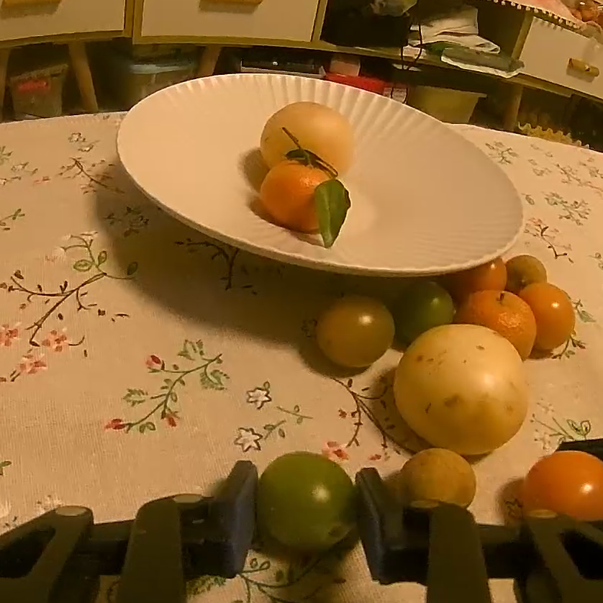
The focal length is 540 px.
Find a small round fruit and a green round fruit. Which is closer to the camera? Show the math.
Small round fruit: pixel (355, 328), depth ≈ 20.3 cm
Green round fruit: pixel (307, 500), depth ≈ 14.3 cm
Comparison: 14.3 < 20.3
Closer to the camera: green round fruit
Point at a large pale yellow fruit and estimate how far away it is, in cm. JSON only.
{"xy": [459, 380], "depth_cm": 17.7}
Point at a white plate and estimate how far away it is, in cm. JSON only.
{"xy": [431, 205], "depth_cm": 28.5}
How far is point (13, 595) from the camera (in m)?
0.061
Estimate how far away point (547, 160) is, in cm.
43.0
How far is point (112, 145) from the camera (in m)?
0.298
